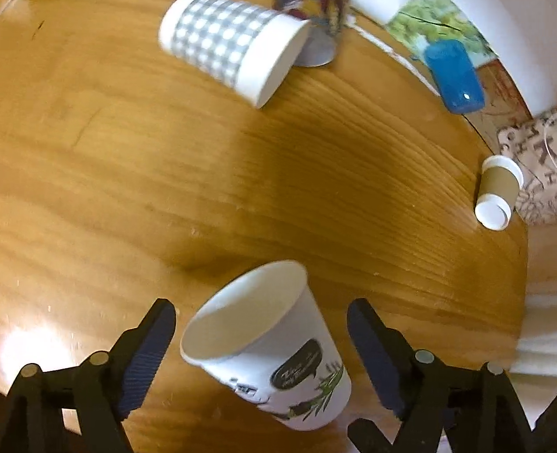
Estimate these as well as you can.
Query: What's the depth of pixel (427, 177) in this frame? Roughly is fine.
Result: about 25cm
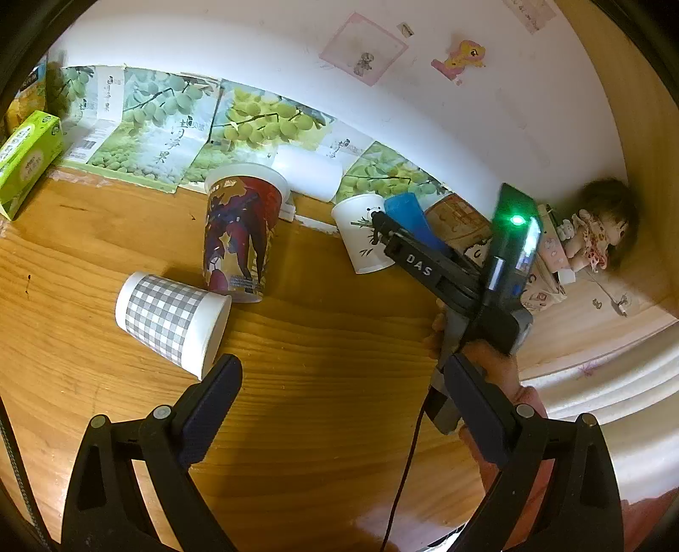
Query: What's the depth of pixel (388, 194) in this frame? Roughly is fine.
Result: about 40cm
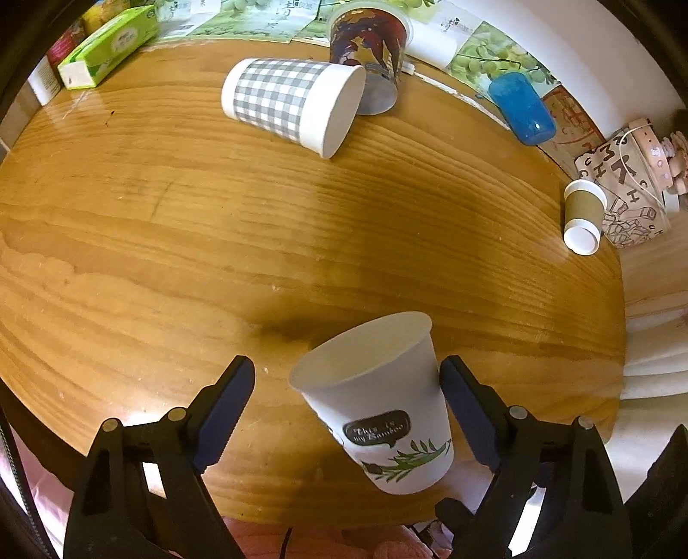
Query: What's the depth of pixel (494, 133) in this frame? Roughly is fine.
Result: about 25cm
